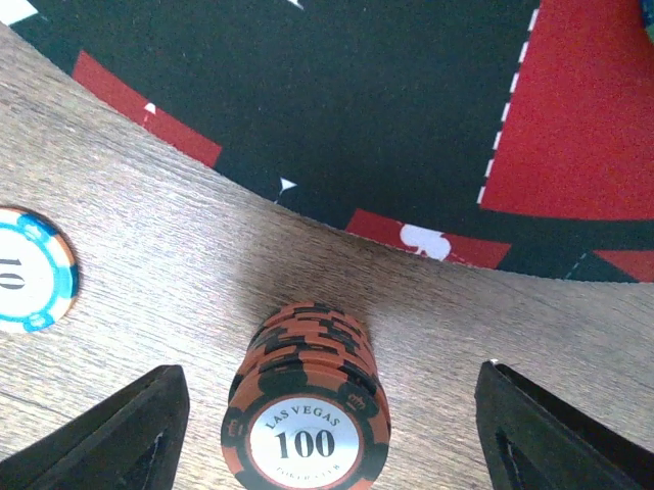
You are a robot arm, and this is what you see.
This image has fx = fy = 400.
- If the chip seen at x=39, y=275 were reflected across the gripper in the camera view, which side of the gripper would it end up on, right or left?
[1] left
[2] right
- 2
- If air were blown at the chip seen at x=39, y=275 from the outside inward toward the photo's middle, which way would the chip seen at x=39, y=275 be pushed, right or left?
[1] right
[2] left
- 1
